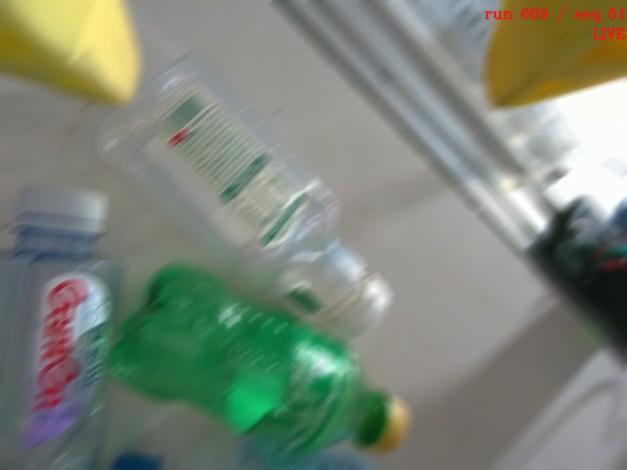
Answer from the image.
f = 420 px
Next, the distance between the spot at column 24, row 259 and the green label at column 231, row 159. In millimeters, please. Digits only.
87
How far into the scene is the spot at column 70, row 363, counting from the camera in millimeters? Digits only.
159
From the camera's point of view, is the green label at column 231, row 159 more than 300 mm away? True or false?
false
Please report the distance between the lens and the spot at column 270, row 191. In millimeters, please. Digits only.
188
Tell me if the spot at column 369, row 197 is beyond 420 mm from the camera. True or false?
false
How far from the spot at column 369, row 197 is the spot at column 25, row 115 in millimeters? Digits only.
194
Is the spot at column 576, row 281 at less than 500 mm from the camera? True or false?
true
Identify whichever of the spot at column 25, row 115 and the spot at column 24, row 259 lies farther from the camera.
spot at column 25, row 115
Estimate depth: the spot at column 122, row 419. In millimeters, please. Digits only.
213
